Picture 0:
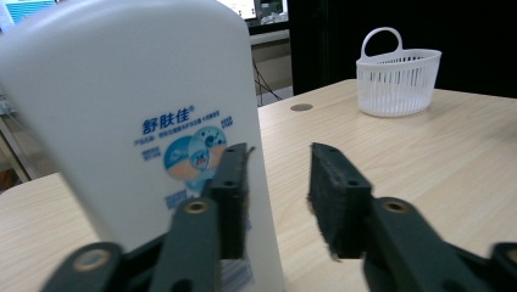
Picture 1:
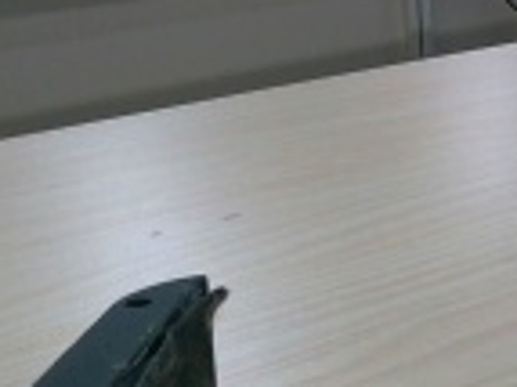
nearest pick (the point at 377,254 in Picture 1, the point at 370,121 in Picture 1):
point at 377,254 in Picture 1
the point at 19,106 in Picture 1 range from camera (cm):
161.0
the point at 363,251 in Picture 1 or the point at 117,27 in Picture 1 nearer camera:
point at 363,251 in Picture 1
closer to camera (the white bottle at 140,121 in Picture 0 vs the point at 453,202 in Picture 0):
white bottle at 140,121 in Picture 0
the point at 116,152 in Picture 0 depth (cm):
9.7
